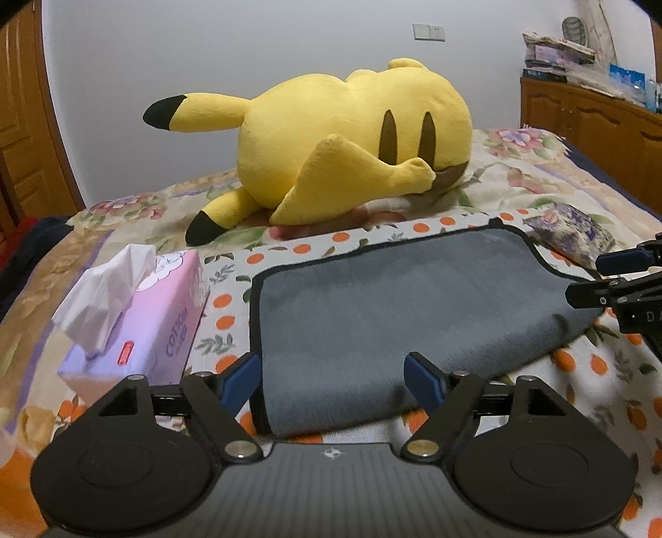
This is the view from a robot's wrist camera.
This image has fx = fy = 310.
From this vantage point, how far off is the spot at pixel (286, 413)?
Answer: About 16.8 centimetres.
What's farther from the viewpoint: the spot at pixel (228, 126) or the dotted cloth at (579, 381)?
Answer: The spot at pixel (228, 126).
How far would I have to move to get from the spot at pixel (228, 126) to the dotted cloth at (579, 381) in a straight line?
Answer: About 50.9 centimetres.
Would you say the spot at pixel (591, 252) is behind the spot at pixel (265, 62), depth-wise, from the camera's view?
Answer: No.
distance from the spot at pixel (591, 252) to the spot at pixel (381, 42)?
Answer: About 139.3 centimetres.
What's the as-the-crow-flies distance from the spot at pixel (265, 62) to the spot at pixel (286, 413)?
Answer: About 145.4 centimetres.
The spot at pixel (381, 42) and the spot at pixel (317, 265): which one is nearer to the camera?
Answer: The spot at pixel (317, 265).
